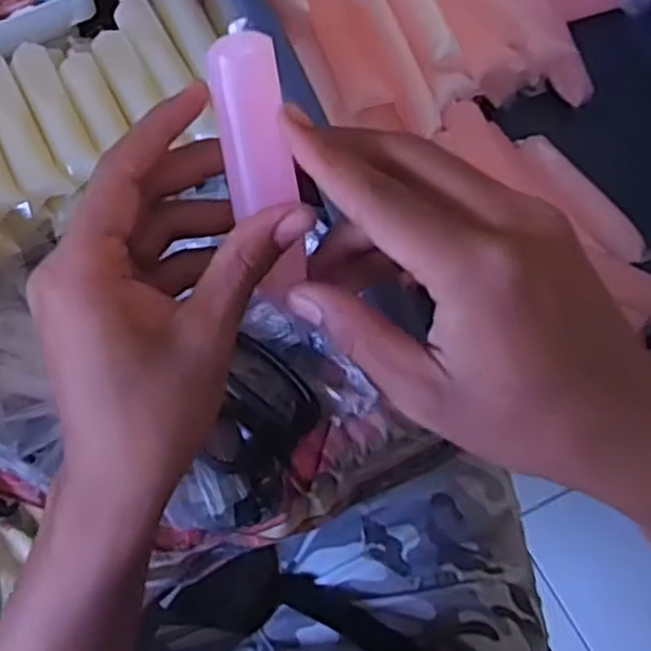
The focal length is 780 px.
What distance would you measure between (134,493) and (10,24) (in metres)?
0.36

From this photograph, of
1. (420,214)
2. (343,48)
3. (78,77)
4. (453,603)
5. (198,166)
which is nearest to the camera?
(420,214)

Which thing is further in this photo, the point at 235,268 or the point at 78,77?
the point at 78,77

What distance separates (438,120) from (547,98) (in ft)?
0.36

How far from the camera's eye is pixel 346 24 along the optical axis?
1.738 feet

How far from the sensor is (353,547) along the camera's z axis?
0.61 metres

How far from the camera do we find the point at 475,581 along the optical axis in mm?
595

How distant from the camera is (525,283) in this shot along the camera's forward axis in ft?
0.87

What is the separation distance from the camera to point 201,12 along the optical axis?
504mm

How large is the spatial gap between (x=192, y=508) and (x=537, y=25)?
40.7 cm

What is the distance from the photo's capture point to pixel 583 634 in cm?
112.8

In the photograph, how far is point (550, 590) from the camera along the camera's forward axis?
1.15 metres

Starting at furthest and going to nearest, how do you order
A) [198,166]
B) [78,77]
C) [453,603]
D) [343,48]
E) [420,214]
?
[453,603]
[343,48]
[78,77]
[198,166]
[420,214]

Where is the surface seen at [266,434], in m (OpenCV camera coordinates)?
(-0.038, 0.068, 0.489)

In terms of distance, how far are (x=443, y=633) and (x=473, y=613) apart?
0.03 metres

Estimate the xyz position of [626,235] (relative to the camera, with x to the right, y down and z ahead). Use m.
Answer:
(0.196, -0.061, 0.553)

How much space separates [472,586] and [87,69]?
44.7 centimetres

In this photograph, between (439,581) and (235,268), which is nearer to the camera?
(235,268)

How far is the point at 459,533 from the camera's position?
1.988ft

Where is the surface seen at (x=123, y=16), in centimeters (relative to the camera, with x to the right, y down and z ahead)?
(-13.3, -20.5, 49.6)

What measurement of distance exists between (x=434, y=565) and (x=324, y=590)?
0.270ft

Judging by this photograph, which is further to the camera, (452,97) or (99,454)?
(452,97)

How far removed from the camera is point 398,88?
1.718 feet
